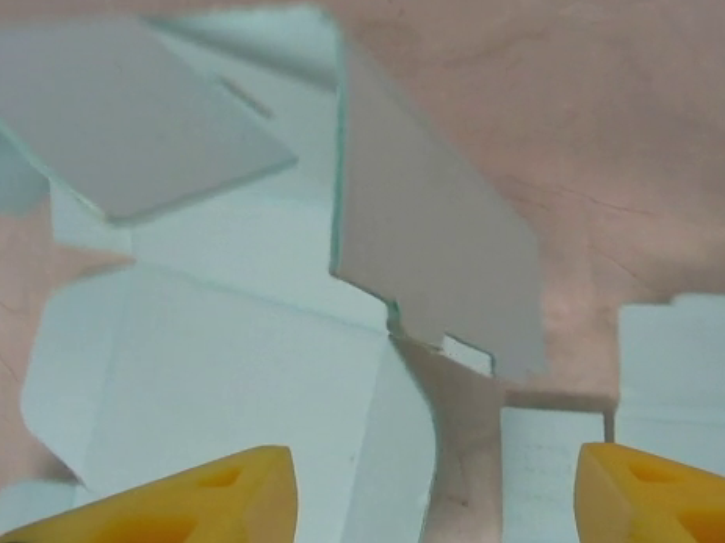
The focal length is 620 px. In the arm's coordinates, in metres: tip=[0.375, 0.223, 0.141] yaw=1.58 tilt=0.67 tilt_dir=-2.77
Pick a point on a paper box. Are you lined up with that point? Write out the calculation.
Paper box: at (293, 215)
Where the gripper would land if lowered vertically: (533, 398)
Offset right in the image ≈ -0.095 m
Offset up in the image ≈ 0.073 m
Image right, in the arm's axes = (cos(yaw), sin(yaw)) = (cos(1.58), sin(1.58)) = (-0.009, 1.000)
Image up, in the arm's axes = (-sin(yaw), cos(yaw)) = (-1.000, -0.009)
Move = offset right · image right + offset up · image up = -0.095 · (-0.009, 1.000) + 0.073 · (-1.000, -0.009) = (-0.072, -0.096) m
Goal = tip + move = (0.375, 0.223) + (-0.072, -0.096) = (0.303, 0.127) m
Distance to move = √((-0.072)² + (-0.096)²) = 0.120 m
Lined up (within 0.02 m)? 0.120 ≥ 0.02, so no
